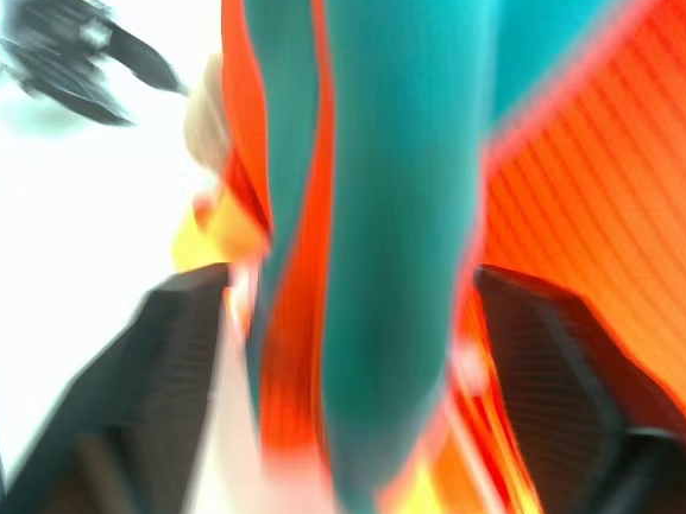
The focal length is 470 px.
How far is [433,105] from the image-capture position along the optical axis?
0.210 ft

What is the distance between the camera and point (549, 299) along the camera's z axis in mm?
75

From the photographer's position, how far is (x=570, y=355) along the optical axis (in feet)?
0.217

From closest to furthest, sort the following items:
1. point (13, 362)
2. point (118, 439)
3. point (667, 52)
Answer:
point (118, 439)
point (667, 52)
point (13, 362)

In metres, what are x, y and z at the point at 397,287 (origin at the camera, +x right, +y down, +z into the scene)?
(0.008, 0.005, 0.071)

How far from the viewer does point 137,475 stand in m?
0.061

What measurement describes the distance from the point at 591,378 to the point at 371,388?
3.3 cm

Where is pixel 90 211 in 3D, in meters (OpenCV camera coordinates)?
(-0.167, -0.030, 0.304)

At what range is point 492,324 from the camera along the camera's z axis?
0.297 ft

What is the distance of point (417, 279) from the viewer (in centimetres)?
7.1

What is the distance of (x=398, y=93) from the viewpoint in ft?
0.209

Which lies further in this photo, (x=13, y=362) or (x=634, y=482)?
(x=13, y=362)

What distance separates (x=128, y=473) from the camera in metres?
0.060

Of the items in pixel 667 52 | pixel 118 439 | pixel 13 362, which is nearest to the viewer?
pixel 118 439

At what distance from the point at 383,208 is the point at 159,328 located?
38 millimetres

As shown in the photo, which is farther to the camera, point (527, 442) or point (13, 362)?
point (13, 362)

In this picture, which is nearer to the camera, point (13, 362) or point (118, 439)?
point (118, 439)

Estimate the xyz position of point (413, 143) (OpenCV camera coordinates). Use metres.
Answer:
(0.010, -0.016, 0.065)

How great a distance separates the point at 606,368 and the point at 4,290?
1.010 feet

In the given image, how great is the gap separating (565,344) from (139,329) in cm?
6.2

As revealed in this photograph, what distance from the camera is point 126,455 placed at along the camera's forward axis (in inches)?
2.32

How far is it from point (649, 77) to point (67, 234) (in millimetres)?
310

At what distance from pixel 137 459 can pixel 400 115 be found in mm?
58
